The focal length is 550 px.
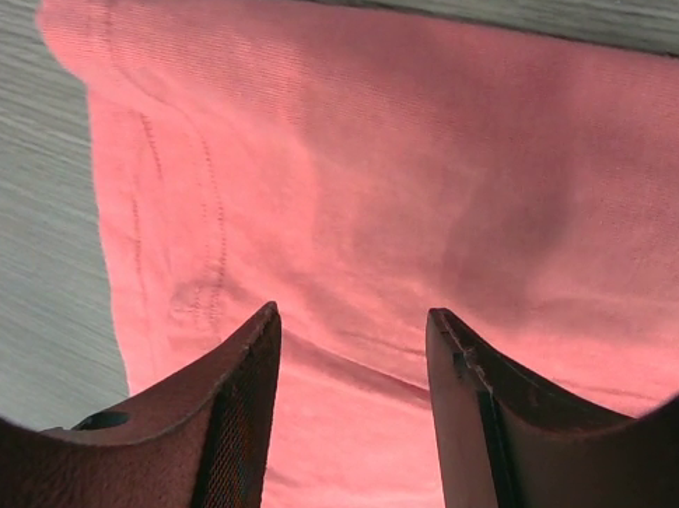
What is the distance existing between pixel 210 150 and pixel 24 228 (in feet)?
0.446

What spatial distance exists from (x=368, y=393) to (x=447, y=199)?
0.088m

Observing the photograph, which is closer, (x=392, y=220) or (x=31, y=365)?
(x=392, y=220)

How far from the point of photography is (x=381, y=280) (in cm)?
17.2

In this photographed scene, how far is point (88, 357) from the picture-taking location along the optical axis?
0.980ft

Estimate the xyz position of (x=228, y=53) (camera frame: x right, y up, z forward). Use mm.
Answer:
(-28, 51, 141)

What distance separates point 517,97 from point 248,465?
0.097 m

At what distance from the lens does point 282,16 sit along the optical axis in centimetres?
13.7

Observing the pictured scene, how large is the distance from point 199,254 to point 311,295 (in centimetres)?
4.6

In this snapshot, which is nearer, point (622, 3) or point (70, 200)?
point (622, 3)

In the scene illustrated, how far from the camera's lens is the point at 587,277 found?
0.445 ft

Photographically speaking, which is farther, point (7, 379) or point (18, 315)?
point (7, 379)

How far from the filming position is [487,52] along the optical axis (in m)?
0.123

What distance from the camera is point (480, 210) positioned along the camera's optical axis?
14.2 cm

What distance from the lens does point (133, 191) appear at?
0.672 feet

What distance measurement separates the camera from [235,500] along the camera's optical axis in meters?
0.092

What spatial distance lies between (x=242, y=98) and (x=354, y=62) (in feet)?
0.107

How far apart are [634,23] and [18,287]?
299 millimetres

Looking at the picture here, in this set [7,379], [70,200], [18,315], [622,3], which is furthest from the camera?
[7,379]

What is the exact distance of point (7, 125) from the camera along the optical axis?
8.90 inches

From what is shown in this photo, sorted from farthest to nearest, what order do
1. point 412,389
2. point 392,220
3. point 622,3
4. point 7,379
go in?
point 7,379 > point 412,389 > point 392,220 > point 622,3

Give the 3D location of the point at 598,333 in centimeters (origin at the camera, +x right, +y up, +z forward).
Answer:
(6.9, -2.1, 14.2)

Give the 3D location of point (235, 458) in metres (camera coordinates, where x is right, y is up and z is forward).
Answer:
(-0.017, -0.034, 0.092)
